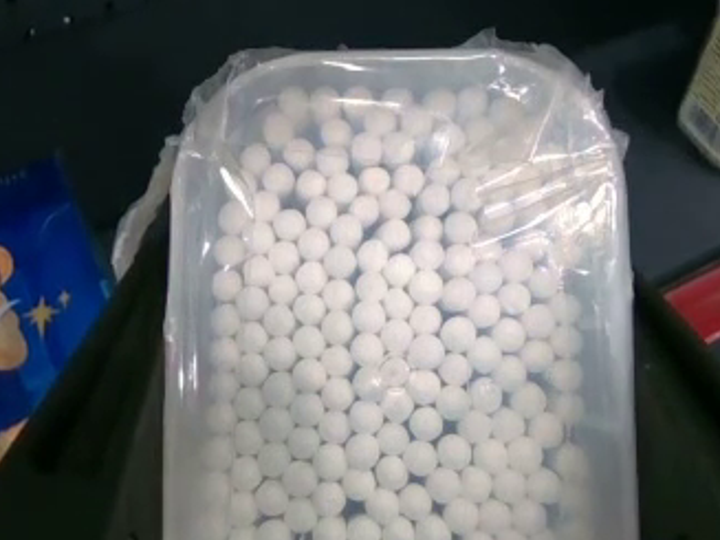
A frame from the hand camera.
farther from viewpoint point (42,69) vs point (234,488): Point (42,69).
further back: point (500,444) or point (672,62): Point (672,62).
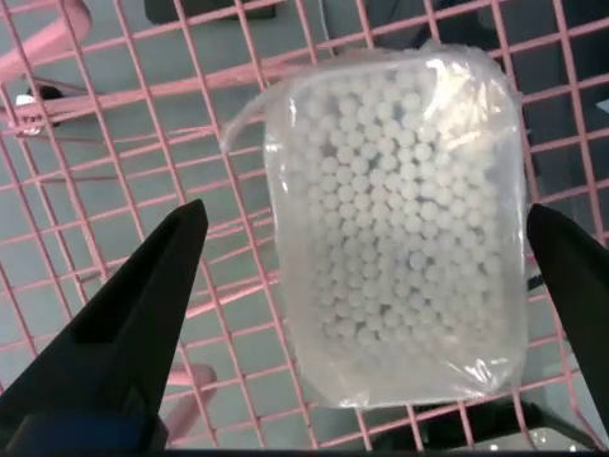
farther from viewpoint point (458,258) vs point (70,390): Point (458,258).
